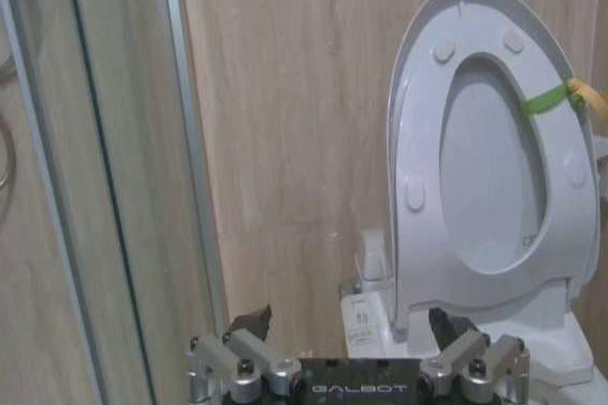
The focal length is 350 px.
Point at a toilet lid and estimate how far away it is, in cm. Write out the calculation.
Location: (494, 200)
Edge pixels: (388, 157), (592, 150)
Size in the image = √((592 - 388)² + (157 - 150)²) = 204 px
Real size ≈ 37.3 cm
Depth = focal length · real size / size in the image = 350 · 37.3 / 204 = 64.0 cm
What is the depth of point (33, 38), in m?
0.498
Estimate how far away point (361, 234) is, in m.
0.909
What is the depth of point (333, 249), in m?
0.991
